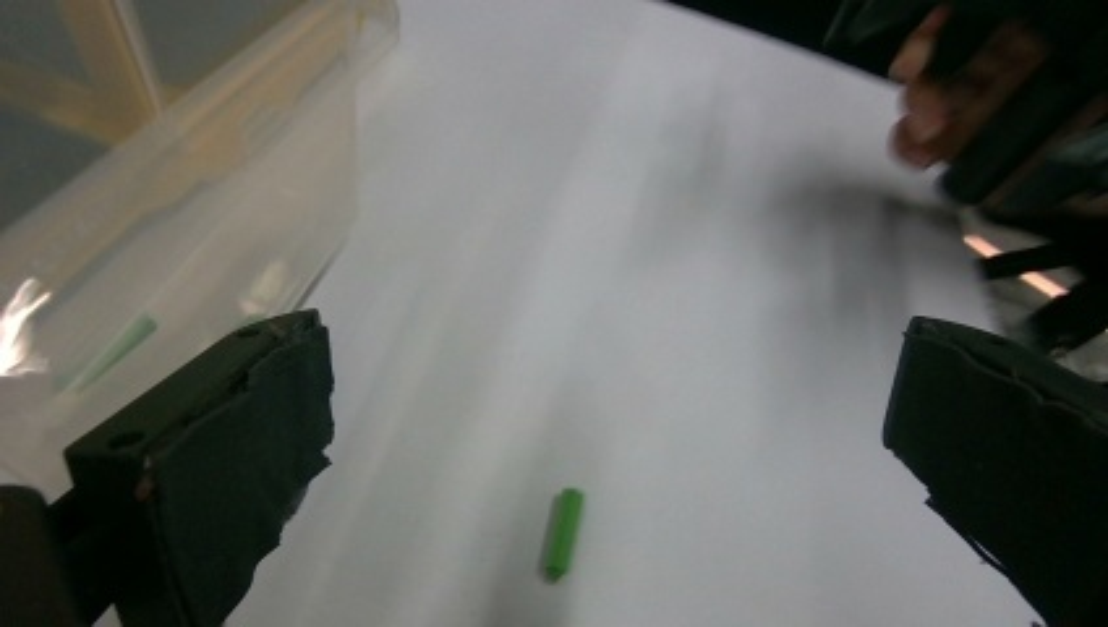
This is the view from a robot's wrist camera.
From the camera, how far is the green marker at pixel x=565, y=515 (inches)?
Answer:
6.6 inches
